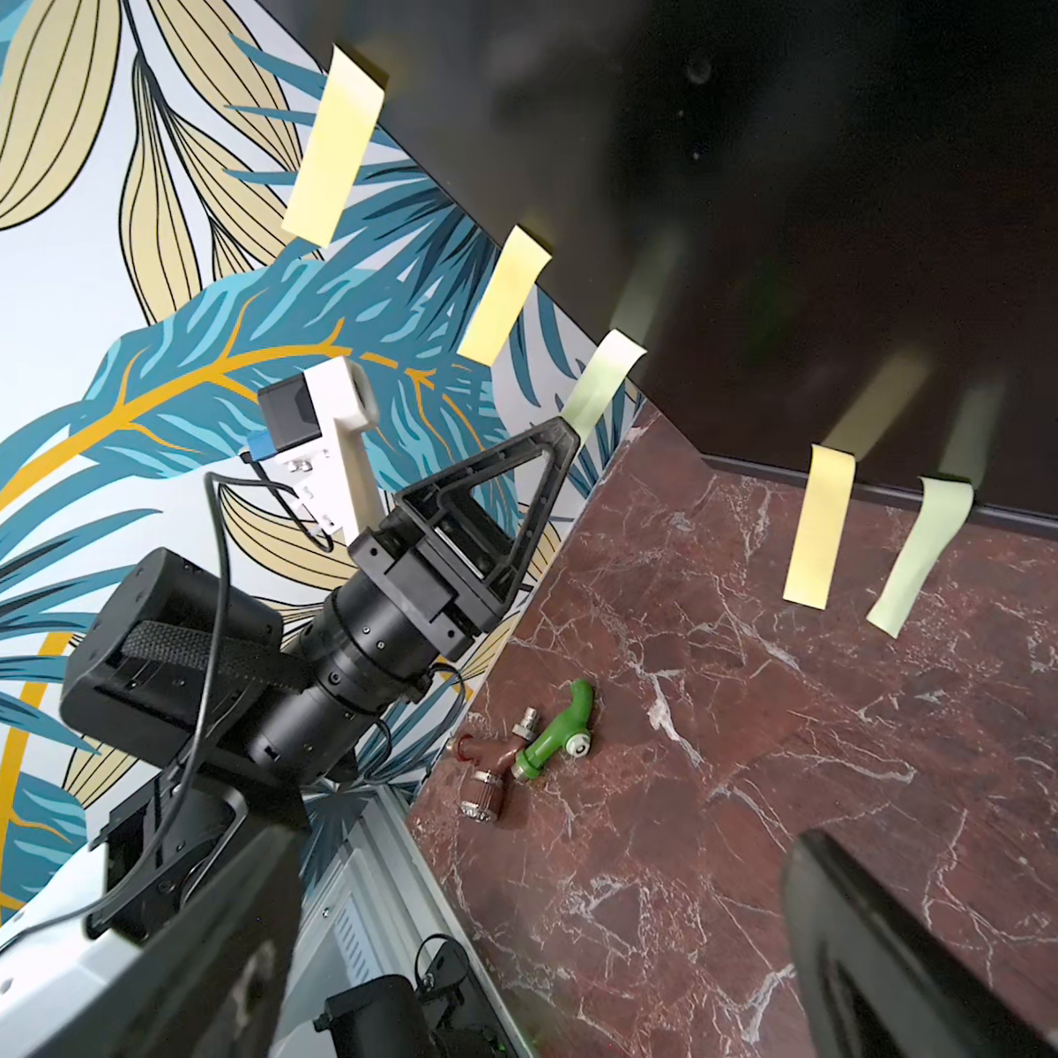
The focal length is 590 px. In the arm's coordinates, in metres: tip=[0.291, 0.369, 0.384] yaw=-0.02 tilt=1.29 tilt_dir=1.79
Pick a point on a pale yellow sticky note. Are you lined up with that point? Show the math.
Pale yellow sticky note: at (350, 104)
Where the gripper would land if lowered vertically: (991, 1028)
Offset right in the image ≈ -0.029 m
Offset up in the image ≈ 0.220 m
Image right, in the arm's axes = (cos(yaw), sin(yaw)) = (cos(-0.02), sin(-0.02)) = (1.000, -0.020)
Image up, in the arm's axes = (-sin(yaw), cos(yaw)) = (0.020, 1.000)
Move = offset right · image right + offset up · image up = -0.029 · (1.000, -0.020) + 0.220 · (0.020, 1.000) = (-0.025, 0.221) m
Goal = tip + move = (0.291, 0.369) + (-0.025, 0.221) = (0.266, 0.590) m
Distance to move = √((-0.025)² + 0.221²) = 0.222 m
Lined up (within 0.02 m)? 0.222 ≥ 0.02, so no
